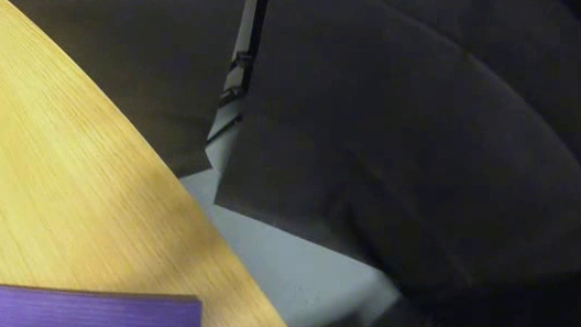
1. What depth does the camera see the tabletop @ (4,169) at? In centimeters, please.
15.9 centimeters.
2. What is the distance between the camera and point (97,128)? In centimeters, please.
19.1 centimeters.
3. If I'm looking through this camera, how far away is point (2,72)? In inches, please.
7.9 inches.
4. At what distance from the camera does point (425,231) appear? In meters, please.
0.709 meters.
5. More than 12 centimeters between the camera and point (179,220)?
Yes.
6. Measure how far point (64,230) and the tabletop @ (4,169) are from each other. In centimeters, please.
6.5 centimeters.
